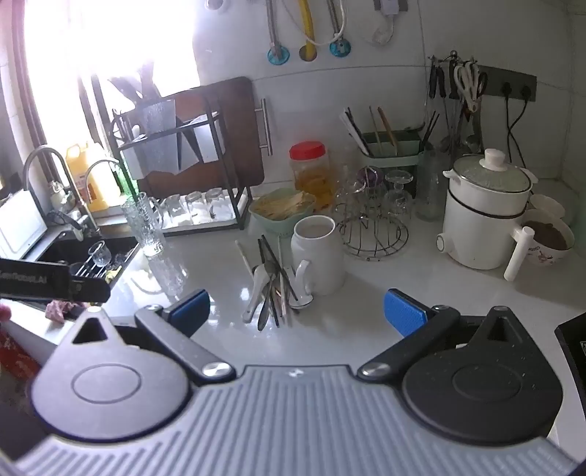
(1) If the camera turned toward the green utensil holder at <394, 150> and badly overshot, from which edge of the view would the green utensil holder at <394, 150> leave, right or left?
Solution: left
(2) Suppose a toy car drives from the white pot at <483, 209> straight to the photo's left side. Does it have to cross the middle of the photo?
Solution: yes
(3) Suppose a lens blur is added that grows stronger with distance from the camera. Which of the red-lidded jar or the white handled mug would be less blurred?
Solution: the white handled mug
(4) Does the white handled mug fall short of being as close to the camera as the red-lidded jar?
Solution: no
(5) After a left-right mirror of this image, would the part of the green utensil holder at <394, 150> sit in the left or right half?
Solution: left
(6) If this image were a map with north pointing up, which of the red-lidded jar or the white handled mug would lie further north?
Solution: the red-lidded jar
